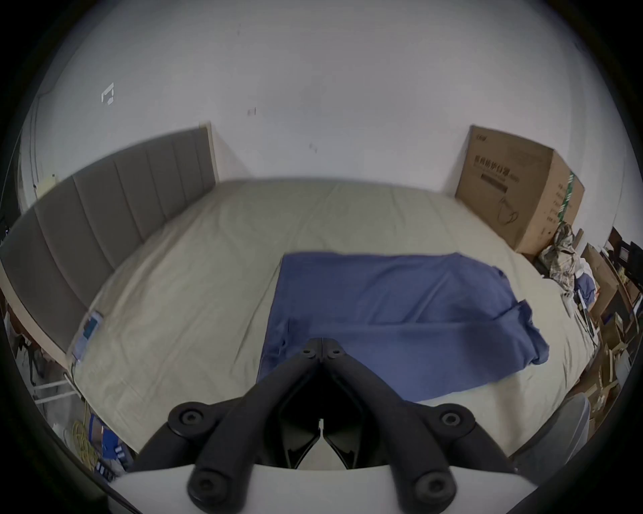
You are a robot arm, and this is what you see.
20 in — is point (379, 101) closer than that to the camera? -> no
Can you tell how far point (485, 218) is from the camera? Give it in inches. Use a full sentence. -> From where the picture was taken, point (485, 218) is about 29.0 in away.
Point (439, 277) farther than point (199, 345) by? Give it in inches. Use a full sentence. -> Seen from the camera, point (439, 277) lies further off than point (199, 345) by about 5.8 in.
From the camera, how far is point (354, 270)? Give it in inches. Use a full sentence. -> Point (354, 270) sits 16.2 in from the camera.
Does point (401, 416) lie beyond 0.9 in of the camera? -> yes
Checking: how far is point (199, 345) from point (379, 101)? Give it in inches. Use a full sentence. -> The real-world distance between point (199, 345) and point (379, 101) is approximately 45.6 in.
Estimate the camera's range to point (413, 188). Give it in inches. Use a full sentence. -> Relative to the camera, point (413, 188) sits at a depth of 37.9 in.
